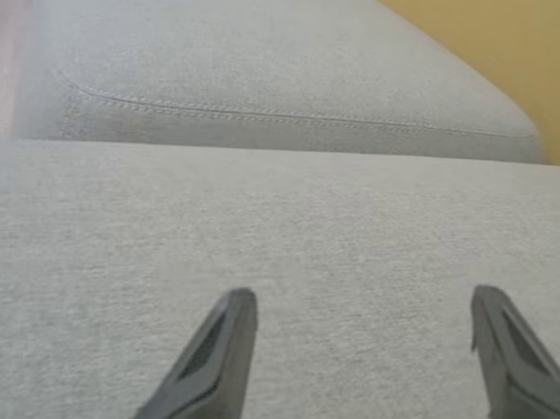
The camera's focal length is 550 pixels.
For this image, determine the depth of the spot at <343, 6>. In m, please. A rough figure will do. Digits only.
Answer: 0.81
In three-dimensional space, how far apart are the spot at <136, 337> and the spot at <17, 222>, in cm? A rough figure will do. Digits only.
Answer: 8
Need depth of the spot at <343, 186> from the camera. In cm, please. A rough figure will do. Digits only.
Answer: 31
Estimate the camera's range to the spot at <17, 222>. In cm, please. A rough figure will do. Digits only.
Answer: 22
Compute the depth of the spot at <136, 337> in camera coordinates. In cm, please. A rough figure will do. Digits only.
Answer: 18
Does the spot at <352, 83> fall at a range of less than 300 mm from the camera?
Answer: Nope.
